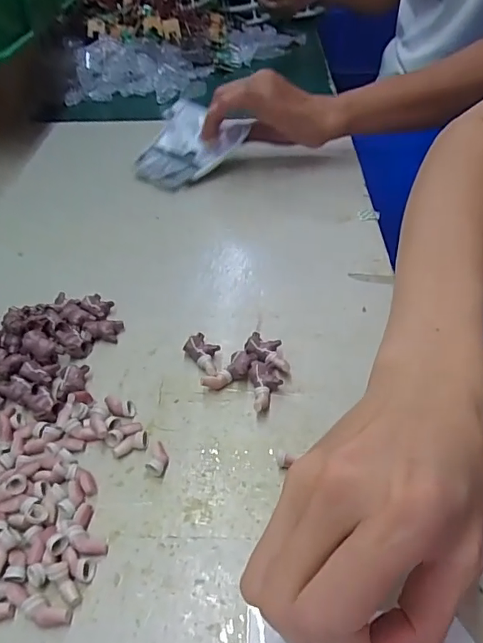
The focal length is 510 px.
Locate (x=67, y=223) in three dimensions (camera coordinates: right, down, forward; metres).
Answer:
(-0.158, -0.088, 0.482)

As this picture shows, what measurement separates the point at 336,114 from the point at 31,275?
322 mm

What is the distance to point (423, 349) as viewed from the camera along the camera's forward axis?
8.70 inches

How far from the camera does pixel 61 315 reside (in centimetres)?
36.0

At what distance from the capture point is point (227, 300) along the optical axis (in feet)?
1.242

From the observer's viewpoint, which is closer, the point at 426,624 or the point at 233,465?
the point at 426,624

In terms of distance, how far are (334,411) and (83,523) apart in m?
0.149

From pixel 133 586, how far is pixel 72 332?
178 millimetres

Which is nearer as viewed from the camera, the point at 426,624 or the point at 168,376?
the point at 426,624

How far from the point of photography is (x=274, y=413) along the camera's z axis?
0.296 meters

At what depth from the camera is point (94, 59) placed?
2.484 feet

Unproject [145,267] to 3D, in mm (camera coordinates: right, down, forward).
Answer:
(-76, -41, 414)

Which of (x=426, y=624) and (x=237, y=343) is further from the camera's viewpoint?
(x=237, y=343)

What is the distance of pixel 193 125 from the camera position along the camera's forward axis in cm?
57.0

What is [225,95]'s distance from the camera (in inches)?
19.45

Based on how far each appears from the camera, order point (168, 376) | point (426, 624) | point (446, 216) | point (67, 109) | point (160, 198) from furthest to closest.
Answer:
point (67, 109) > point (160, 198) > point (168, 376) > point (446, 216) > point (426, 624)

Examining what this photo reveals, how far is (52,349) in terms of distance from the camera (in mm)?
325

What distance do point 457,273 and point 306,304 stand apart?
5.27 inches

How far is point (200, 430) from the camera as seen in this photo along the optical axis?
0.287 m

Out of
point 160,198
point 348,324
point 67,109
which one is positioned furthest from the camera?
point 67,109

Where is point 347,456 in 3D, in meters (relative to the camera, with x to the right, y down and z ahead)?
(0.035, 0.045, 0.163)

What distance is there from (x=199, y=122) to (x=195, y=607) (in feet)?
1.616

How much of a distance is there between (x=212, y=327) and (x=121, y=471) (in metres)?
0.125
